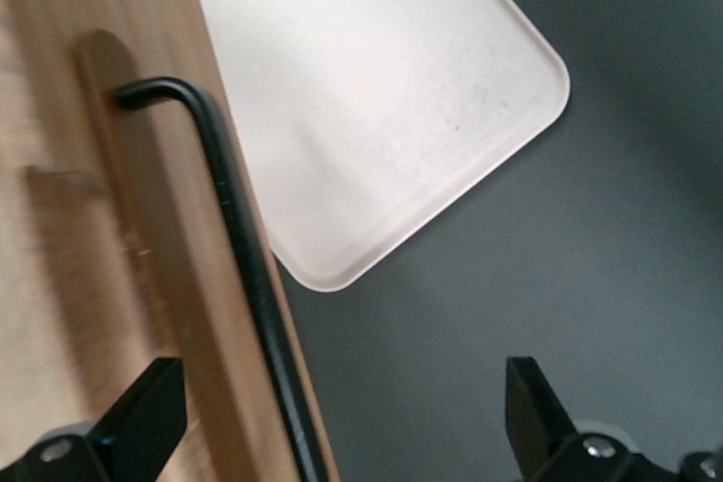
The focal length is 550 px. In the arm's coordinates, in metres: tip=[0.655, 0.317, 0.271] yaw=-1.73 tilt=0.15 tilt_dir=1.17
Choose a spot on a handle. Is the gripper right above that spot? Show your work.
Handle: at (142, 94)
Going straight down, the gripper lands at: (416, 213)
Error right in the image ≈ -0.072 m
Error up in the image ≈ 0.081 m
Image right, in the arm's axes = (cos(yaw), sin(yaw)) = (cos(-1.73), sin(-1.73)) = (-0.159, -0.987)
Image up, in the arm's axes = (-sin(yaw), cos(yaw)) = (0.987, -0.159)
Move = error right × image right + error up × image up = -0.072 × (-0.159, -0.987) + 0.081 × (0.987, -0.159) = (0.091, 0.058) m
New position = tip + move = (0.655, 0.317) + (0.091, 0.058) = (0.746, 0.375) m
Distance to move = √(0.091² + 0.058²) = 0.108 m
Lined up (within 0.02 m)? 0.108 ≥ 0.02, so no
